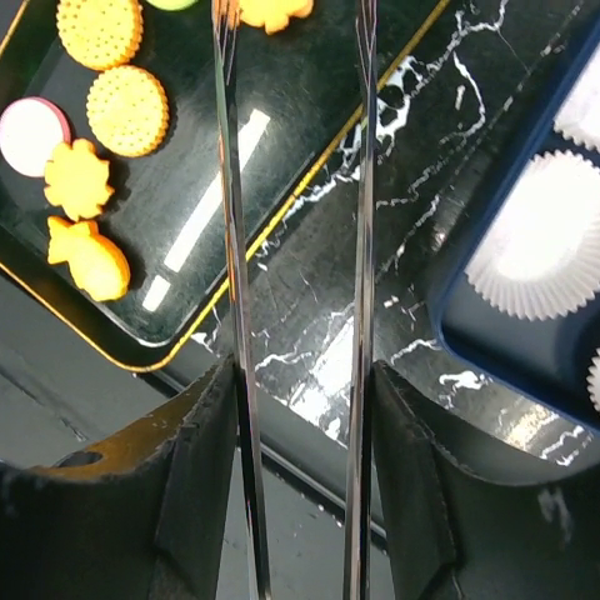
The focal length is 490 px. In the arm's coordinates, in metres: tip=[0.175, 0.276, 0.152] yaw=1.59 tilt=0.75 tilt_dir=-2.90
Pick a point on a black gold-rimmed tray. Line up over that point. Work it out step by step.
Black gold-rimmed tray: at (298, 75)
Where the gripper would land: (355, 305)
Gap right in the picture ≈ -0.030 m
Gap up in the picture ≈ 0.127 m
Picture right, in the arm's axes = (cos(yaw), sin(yaw)) = (cos(1.59), sin(1.59)) = (-0.019, 1.000)
Picture up, in the arm's axes = (-sin(yaw), cos(yaw)) = (-1.000, -0.019)
Move = gap right × picture right + gap up × picture up = -0.030 × (-0.019, 1.000) + 0.127 × (-1.000, -0.019) = (-0.126, -0.032) m
Target = tip + move = (0.175, 0.276) + (-0.126, -0.032) = (0.049, 0.244) m
Length of the move = √((-0.126)² + (-0.032)²) = 0.130 m
Lined up already (within 0.02 m)? 0.130 ≥ 0.02, so no
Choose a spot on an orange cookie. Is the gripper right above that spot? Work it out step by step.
Orange cookie: at (125, 105)
Where the gripper would land: (355, 305)
Gap right in the picture ≈ -0.125 m
Gap up in the picture ≈ 0.113 m
Picture right, in the arm's axes = (cos(yaw), sin(yaw)) = (cos(1.59), sin(1.59)) = (-0.019, 1.000)
Picture up, in the arm's axes = (-sin(yaw), cos(yaw)) = (-1.000, -0.019)
Move = gap right × picture right + gap up × picture up = -0.125 × (-0.019, 1.000) + 0.113 × (-1.000, -0.019) = (-0.111, -0.127) m
Target = tip + move = (0.175, 0.276) + (-0.111, -0.127) = (0.064, 0.149) m
Length of the move = √((-0.111)² + (-0.127)²) = 0.169 m
Lined up (within 0.02 m)? 0.169 ≥ 0.02, so no
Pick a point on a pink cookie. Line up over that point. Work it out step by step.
Pink cookie: at (34, 125)
Where the gripper would land: (355, 305)
Gap right in the picture ≈ -0.188 m
Gap up in the picture ≈ 0.107 m
Picture right, in the arm's axes = (cos(yaw), sin(yaw)) = (cos(1.59), sin(1.59)) = (-0.019, 1.000)
Picture up, in the arm's axes = (-sin(yaw), cos(yaw)) = (-1.000, -0.019)
Move = gap right × picture right + gap up × picture up = -0.188 × (-0.019, 1.000) + 0.107 × (-1.000, -0.019) = (-0.103, -0.190) m
Target = tip + move = (0.175, 0.276) + (-0.103, -0.190) = (0.072, 0.086) m
Length of the move = √((-0.103)² + (-0.190)²) = 0.216 m
Lined up already (within 0.02 m)? 0.216 ≥ 0.02, so no
